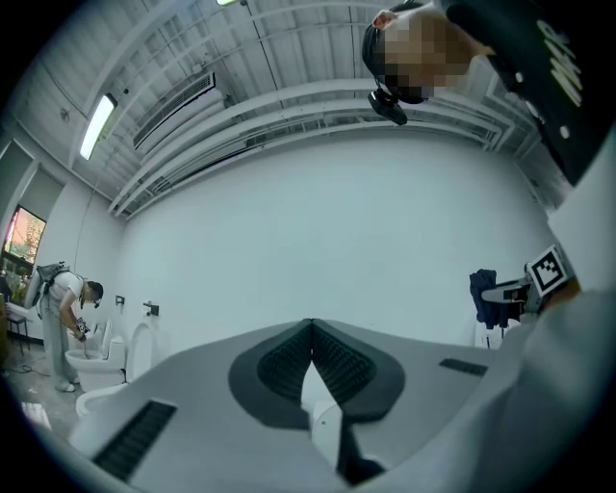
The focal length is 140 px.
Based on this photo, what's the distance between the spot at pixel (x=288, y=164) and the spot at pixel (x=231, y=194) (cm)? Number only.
54.5
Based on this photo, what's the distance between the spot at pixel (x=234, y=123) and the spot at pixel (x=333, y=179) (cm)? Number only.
103.4
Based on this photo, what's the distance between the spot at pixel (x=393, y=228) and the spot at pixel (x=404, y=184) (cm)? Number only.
38.6
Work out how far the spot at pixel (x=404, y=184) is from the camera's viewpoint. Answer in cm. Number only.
85.3
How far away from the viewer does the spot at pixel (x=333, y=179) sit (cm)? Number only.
96.3
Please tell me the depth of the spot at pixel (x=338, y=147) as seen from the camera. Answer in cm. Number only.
108.5
